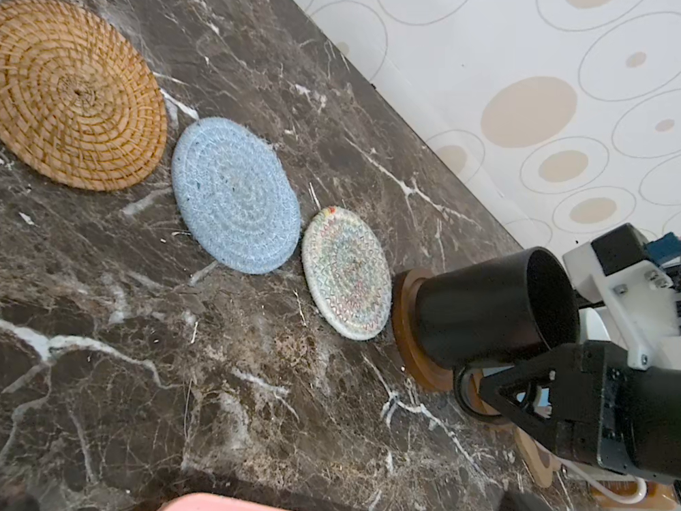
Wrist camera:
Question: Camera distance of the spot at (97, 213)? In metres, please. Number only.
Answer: 0.227

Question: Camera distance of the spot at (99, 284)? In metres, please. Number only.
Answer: 0.218

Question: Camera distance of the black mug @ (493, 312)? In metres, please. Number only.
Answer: 0.366

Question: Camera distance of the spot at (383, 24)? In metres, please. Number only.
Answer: 0.519

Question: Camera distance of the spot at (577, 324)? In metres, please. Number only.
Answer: 0.390

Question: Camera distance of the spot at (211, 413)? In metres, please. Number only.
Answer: 0.249

